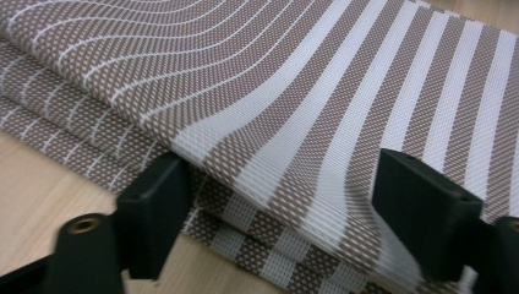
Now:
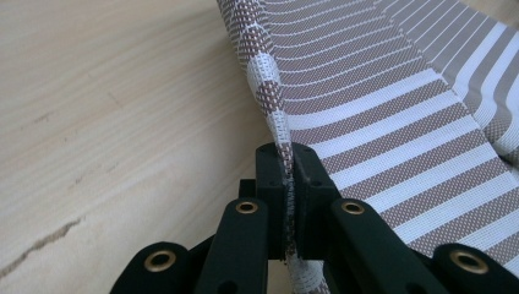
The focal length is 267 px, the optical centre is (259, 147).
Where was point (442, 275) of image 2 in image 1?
on the gripper
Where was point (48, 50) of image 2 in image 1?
out of view
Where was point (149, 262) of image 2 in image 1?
on the gripper
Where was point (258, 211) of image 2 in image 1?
on the gripper
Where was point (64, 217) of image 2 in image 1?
out of view
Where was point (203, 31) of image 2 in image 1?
out of view
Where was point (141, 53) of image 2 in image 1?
out of view
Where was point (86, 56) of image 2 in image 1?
out of view
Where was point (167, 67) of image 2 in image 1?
out of view
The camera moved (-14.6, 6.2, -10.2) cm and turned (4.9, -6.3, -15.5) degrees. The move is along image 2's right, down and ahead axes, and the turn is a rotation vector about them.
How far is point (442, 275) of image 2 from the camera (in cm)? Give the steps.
In image 1: it moves with the camera, so can't triangulate
Estimated depth ≈ 5.6 cm
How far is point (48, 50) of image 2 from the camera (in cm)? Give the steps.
In image 1: out of view, so can't triangulate
Estimated depth ≈ 21.5 cm
